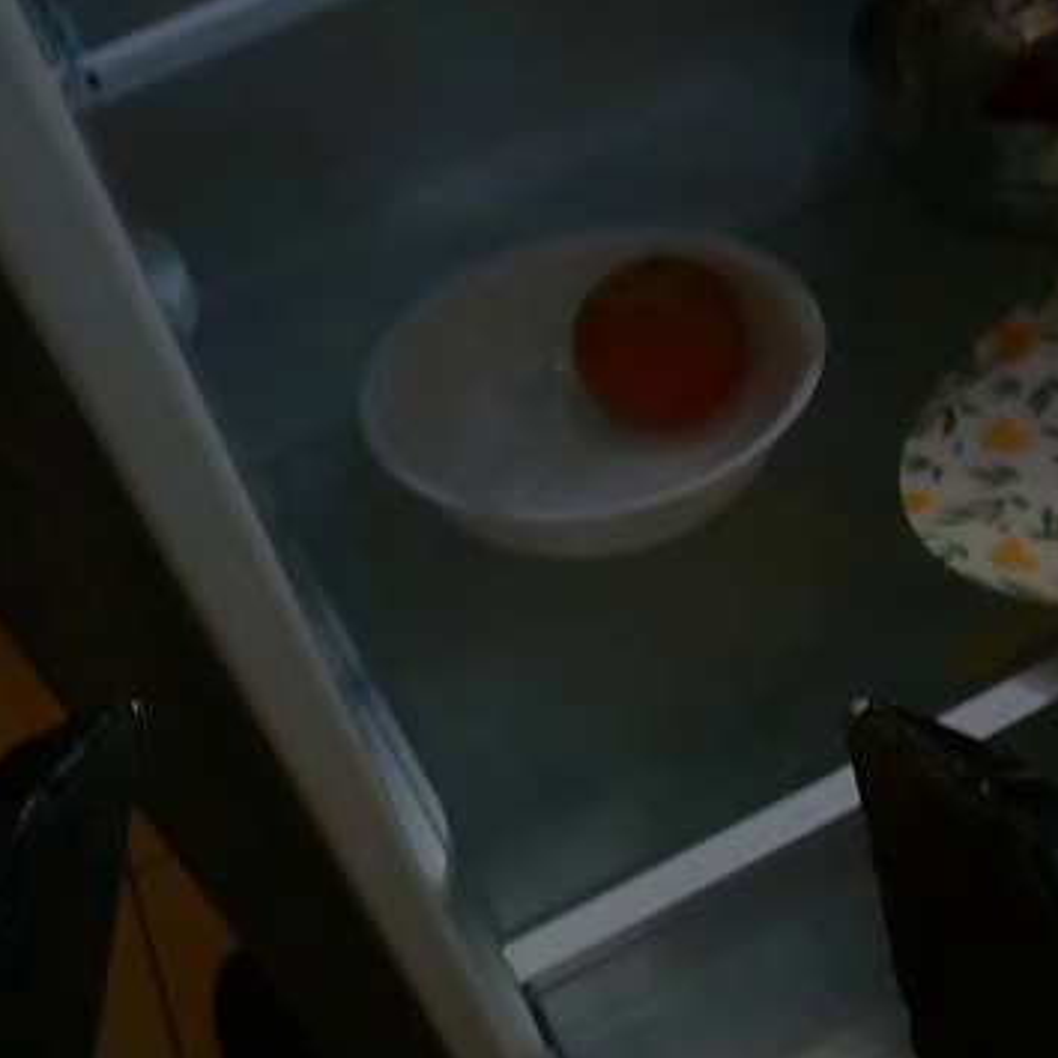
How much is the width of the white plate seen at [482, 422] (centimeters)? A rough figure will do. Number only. 15
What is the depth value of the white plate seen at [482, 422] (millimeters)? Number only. 449
